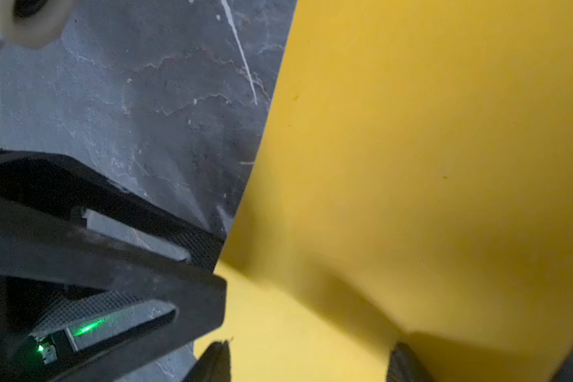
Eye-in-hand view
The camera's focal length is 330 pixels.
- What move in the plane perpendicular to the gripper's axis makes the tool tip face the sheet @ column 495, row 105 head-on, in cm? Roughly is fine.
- 4 cm to the right, 7 cm up
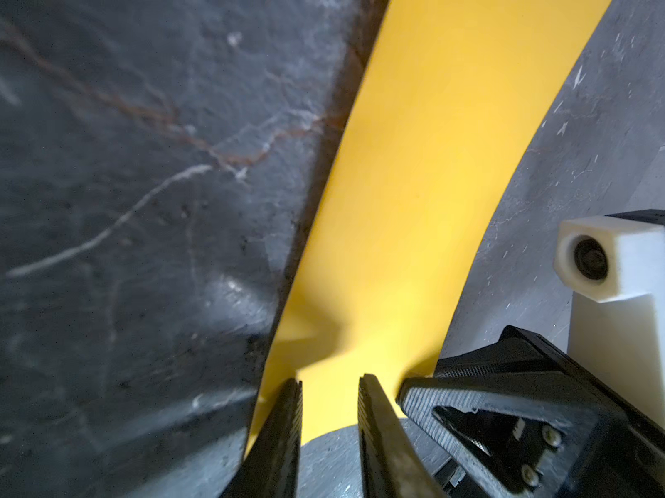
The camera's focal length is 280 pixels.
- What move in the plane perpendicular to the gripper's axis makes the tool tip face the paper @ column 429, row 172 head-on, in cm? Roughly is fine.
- 3 cm to the right, 6 cm up
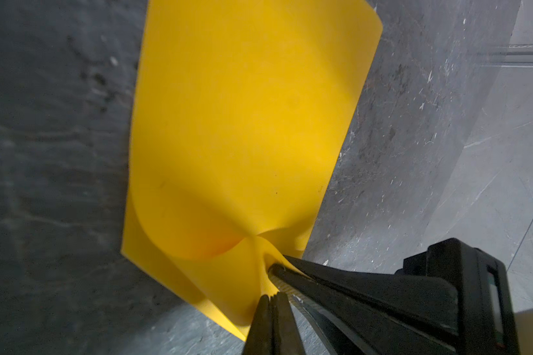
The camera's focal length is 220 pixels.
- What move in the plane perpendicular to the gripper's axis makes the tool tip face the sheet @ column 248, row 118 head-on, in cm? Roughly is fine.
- 1 cm to the left, 7 cm up
